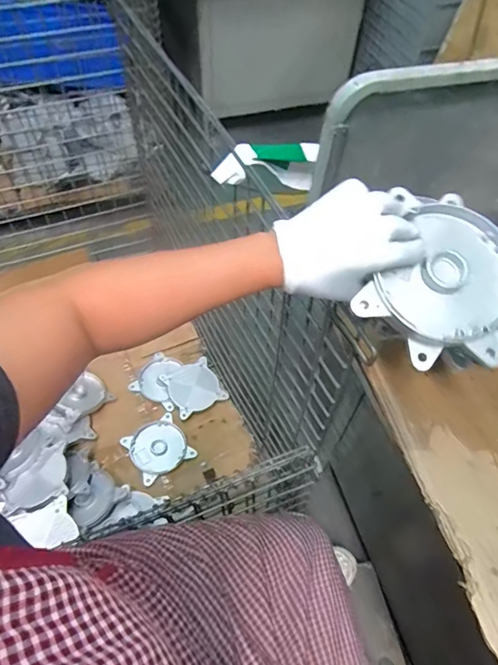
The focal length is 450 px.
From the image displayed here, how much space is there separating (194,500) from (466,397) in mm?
456

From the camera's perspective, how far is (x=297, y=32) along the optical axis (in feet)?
6.038

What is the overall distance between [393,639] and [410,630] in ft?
0.152

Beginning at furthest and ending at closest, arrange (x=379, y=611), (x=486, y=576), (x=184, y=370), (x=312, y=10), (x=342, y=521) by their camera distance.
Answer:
(x=312, y=10), (x=184, y=370), (x=342, y=521), (x=379, y=611), (x=486, y=576)

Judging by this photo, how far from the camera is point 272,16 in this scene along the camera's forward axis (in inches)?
68.73

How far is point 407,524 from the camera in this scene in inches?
38.36

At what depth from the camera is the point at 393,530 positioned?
3.293 feet

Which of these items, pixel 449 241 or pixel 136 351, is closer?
pixel 449 241

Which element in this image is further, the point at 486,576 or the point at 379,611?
the point at 379,611

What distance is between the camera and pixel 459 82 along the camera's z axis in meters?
0.539

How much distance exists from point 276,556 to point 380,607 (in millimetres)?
582

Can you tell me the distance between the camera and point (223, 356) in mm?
1207

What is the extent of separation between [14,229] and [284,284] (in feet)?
3.607

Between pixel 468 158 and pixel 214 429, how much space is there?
0.838 meters

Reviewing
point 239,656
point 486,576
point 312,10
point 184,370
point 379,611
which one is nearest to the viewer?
point 486,576

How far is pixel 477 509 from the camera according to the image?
0.451m

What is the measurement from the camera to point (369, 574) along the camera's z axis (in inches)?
40.33

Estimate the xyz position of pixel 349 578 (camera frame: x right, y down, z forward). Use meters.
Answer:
(0.217, 0.527, 0.968)

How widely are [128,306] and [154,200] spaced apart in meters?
1.072

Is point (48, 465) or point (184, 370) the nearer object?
point (48, 465)

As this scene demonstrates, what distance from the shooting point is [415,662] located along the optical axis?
2.950ft

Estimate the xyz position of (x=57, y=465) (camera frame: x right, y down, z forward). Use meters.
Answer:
(-0.432, 0.299, 1.017)

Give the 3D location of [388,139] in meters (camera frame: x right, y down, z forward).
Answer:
(0.181, -0.251, 0.588)
